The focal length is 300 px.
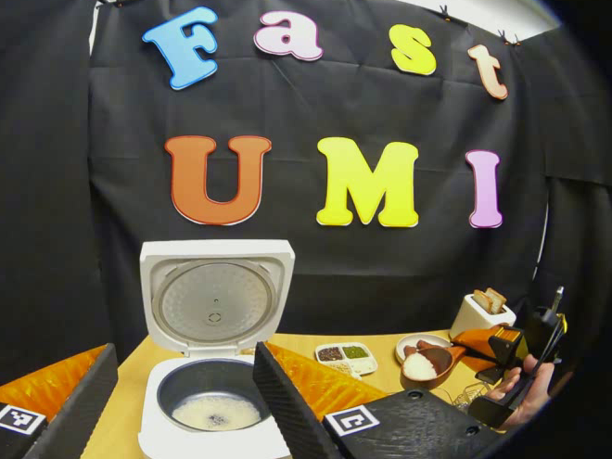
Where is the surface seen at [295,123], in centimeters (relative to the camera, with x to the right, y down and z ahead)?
(-1.4, -34.5, 82.1)

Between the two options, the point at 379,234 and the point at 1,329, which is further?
the point at 379,234

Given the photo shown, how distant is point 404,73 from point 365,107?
22.3 cm

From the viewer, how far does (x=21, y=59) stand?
1.205 feet

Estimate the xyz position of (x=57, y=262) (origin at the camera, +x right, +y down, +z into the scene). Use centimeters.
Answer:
(-65.4, 11.6, 58.7)

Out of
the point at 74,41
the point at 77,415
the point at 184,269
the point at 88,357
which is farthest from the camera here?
the point at 74,41

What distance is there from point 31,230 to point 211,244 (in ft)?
1.803

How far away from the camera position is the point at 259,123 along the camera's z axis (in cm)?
80.4

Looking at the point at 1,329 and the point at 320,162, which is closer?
the point at 1,329

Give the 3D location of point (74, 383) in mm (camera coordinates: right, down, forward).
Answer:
(-83, 74, 76)

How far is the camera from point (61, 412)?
5.5cm

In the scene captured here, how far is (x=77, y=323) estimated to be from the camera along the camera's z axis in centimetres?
64.9

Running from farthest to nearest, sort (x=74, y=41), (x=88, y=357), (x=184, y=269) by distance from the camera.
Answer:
(x=74, y=41) → (x=184, y=269) → (x=88, y=357)

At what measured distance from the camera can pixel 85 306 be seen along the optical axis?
26.91 inches

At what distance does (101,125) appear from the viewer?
2.245 ft

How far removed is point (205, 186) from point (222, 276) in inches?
18.94

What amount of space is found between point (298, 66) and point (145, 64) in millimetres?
488

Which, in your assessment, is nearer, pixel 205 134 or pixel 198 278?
pixel 198 278

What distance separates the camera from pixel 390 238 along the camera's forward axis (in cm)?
90.6

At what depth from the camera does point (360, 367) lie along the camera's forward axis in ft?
2.114

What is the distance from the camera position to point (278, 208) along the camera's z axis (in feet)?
2.782

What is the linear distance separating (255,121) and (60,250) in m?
0.706

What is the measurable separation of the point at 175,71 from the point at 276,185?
513 mm
